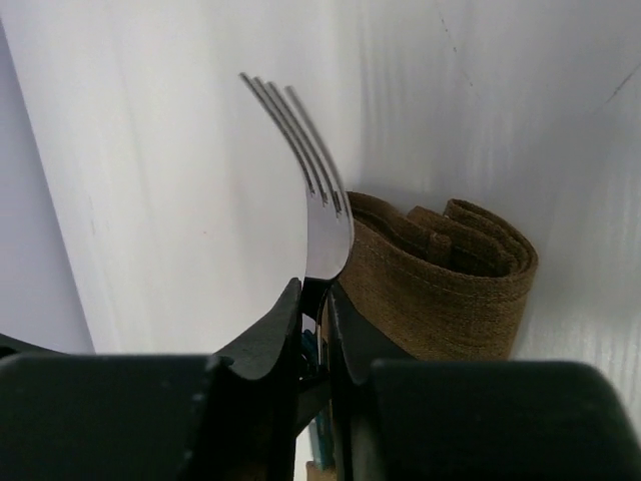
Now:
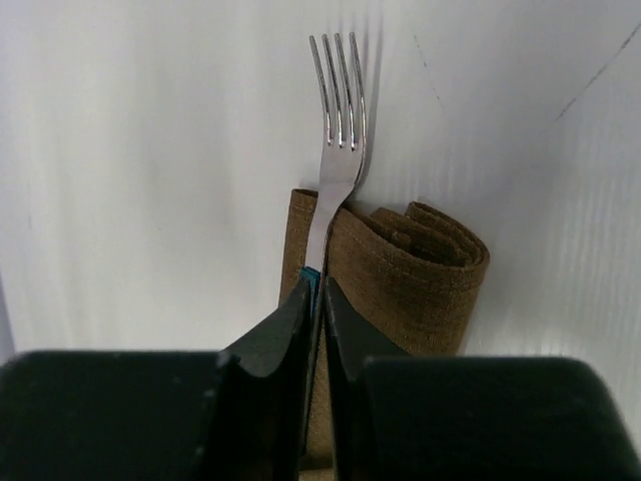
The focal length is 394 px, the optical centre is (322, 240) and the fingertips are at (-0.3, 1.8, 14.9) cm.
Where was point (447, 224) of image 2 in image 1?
[489, 223]
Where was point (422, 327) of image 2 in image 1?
[470, 341]
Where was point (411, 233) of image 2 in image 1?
[450, 234]
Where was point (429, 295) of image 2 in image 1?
[475, 309]
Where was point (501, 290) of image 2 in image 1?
[555, 290]
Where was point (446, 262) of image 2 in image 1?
[490, 265]
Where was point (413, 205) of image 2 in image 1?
[451, 203]
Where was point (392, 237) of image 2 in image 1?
[430, 240]
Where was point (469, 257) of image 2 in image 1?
[514, 259]
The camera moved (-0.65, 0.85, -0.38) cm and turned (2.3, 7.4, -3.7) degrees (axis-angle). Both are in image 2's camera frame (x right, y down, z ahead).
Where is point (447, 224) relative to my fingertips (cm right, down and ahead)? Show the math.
In image 1: (489, 223)
Lens distortion: small
Without the rotation = (489, 223) rotated by (-2.3, -7.4, 3.7) degrees = (432, 248)
Parallax in y = 248 − 224 = 24 px
Pixels from centre = 248 − 240 = 8 px
Depth = (focal length × move down − pixels from centre × move ahead) / parallax = (394 × 0.85 − 8 × (-0.38)) / 24 = (334.9 − (-3.04)) / 24 = 337.94 / 24 = 14.1 cm
Right of the camera = (x − centre x) × depth / focal length = (447 − 322) × 14.1 / 394 = 4.5 cm
Down from the camera = (y − centre y) × depth / focal length = (224 − 240) × 14.1 / 394 = -0.6 cm
From the fingertips = (right, down, depth) − fingertips = (4.5, -0.6, 14.1) − (-0.3, 1.8, 14.9) = (4.8, -2.4, -0.8) cm
Would the fingertips close on that exact spot? no
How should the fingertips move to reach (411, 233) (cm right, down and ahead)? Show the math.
In image 1: (450, 234)
Lens distortion: small
Without the rotation = (450, 234) rotated by (-2.3, -7.4, 3.7) degrees = (395, 256)
Parallax in y = 256 − 233 = 23 px
Pixels from centre = 256 − 240 = 16 px
Depth = (focal length × move down − pixels from centre × move ahead) / parallax = (394 × 0.85 − 16 × (-0.38)) / 23 = (334.9 − (-6.08)) / 23 = 340.98 / 23 = 14.8 cm
Right of the camera = (x − centre x) × depth / focal length = (411 − 322) × 14.8 / 394 = 3.3 cm
Down from the camera = (y − centre y) × depth / focal length = (233 − 240) × 14.8 / 394 = -0.3 cm
From the fingertips = (right, down, depth) − fingertips = (3.3, -0.3, 14.8) − (-0.3, 1.8, 14.9) = (3.6, -2.1, -0.1) cm
Would the fingertips close on that exact spot? maybe
